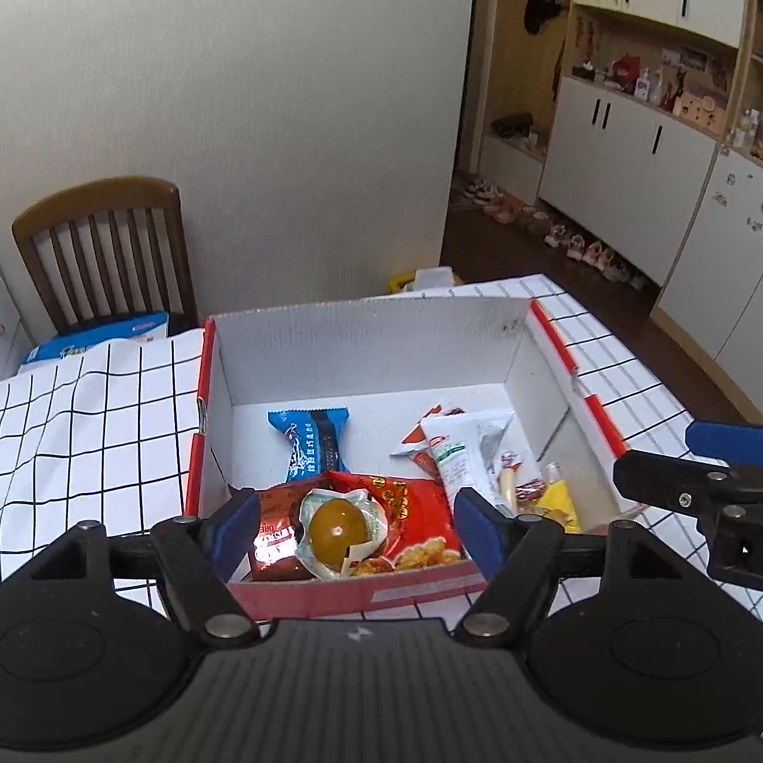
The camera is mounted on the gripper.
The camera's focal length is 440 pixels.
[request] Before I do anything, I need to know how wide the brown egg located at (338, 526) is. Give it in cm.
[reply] 3.9 centimeters
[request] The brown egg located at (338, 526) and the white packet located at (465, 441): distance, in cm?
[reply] 11.0 centimeters
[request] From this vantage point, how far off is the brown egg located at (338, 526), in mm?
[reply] 256 millimeters
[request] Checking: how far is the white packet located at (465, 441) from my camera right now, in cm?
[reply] 30.3 centimeters
